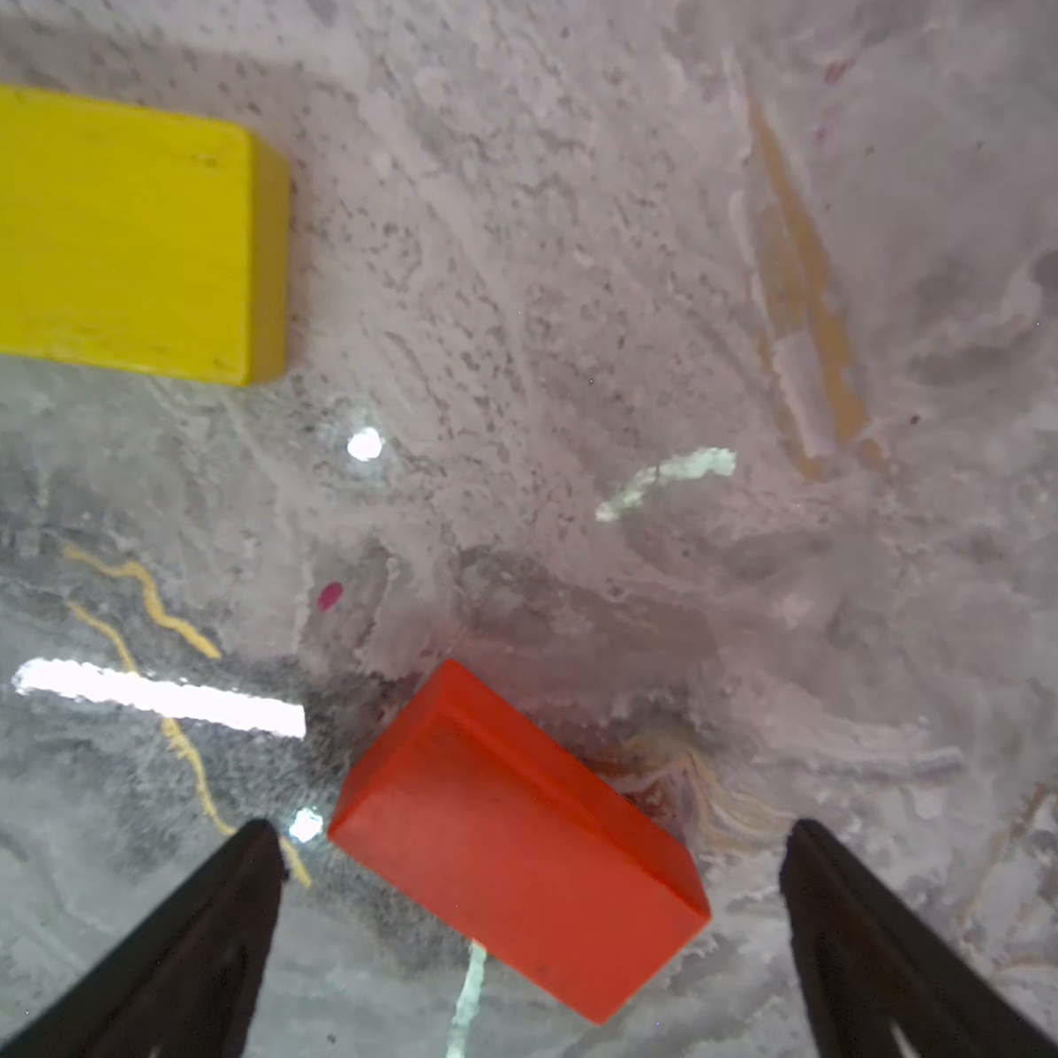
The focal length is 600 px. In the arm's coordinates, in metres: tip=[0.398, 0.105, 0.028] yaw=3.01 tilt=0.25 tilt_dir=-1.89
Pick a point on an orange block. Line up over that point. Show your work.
Orange block: pixel (473, 812)
Going straight down, the gripper lands at: (527, 857)
Offset right in the picture ~ -0.009 m
Offset up in the picture ~ 0.008 m
Picture right, in the arm's axes = (cos(yaw), sin(yaw)) = (cos(3.01), sin(3.01)) = (-0.991, 0.131)
Picture up, in the arm's axes = (-sin(yaw), cos(yaw)) = (-0.131, -0.991)
Move = offset right * picture right + offset up * picture up = -0.009 * (-0.991, 0.131) + 0.008 * (-0.131, -0.991) = (0.008, -0.009) m
New position = tip + move = (0.398, 0.105) + (0.008, -0.009) = (0.406, 0.096) m
Length of the move = sqrt(0.008**2 + (-0.009)**2) = 0.012 m
Lined up before moving (within 0.02 m)? 0.012 < 0.02, so yes
